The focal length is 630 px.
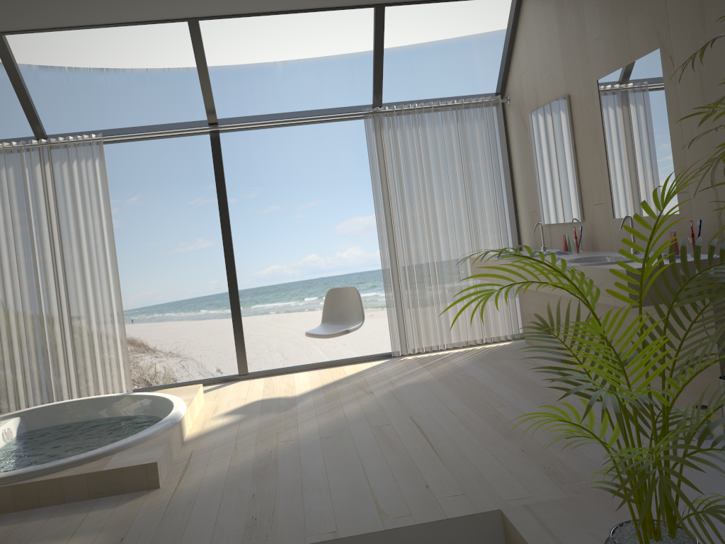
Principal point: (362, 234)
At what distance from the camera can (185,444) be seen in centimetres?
359

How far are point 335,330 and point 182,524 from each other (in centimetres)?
232

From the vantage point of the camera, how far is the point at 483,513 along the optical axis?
7.60 ft

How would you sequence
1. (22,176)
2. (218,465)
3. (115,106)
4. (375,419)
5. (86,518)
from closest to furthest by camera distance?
(86,518)
(218,465)
(375,419)
(22,176)
(115,106)

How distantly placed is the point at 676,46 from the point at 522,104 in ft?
6.48

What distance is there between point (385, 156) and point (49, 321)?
2976 millimetres

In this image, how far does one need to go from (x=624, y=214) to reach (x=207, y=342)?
41.6 feet

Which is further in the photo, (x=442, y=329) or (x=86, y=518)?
(x=442, y=329)

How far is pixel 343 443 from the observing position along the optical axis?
129 inches

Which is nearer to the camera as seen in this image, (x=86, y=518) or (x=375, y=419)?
(x=86, y=518)

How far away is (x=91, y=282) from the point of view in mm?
4946

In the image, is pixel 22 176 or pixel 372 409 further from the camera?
pixel 22 176

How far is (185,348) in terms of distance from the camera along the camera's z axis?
1479 centimetres

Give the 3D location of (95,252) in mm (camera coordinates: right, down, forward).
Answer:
(-2106, 143, 4952)

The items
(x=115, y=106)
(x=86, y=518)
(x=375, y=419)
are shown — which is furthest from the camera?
(x=115, y=106)

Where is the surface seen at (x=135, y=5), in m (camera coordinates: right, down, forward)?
(-1.50, -1.52, 4.15)

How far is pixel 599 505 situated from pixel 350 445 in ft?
4.36

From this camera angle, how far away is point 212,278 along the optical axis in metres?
15.1

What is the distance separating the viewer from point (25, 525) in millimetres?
2707

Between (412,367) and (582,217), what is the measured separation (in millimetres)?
1699

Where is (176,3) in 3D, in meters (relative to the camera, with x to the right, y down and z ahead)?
(-1.25, -1.54, 4.20)

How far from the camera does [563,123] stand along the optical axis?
4338mm

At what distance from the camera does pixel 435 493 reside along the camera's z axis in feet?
8.31
